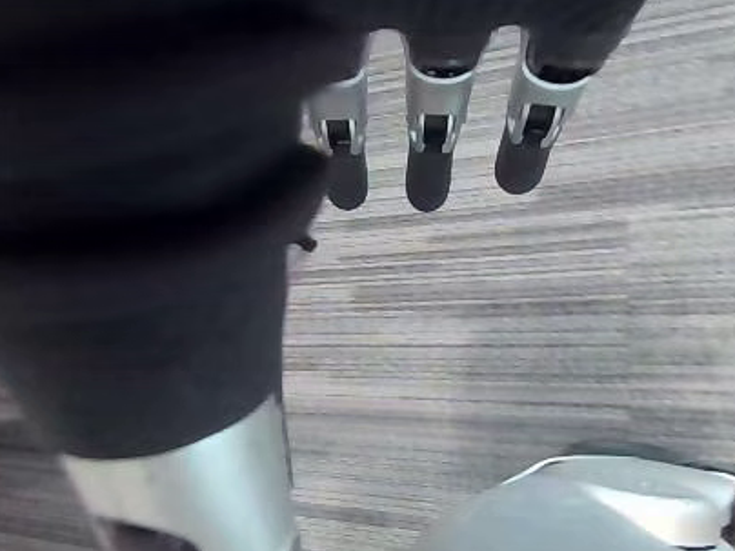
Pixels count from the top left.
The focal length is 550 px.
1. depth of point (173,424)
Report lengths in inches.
2.3in
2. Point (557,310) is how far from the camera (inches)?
23.6in
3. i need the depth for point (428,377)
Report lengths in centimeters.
63.6cm
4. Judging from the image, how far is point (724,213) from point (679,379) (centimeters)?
17.1cm
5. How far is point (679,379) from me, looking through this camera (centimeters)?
53.2cm
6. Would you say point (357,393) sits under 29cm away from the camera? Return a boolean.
False
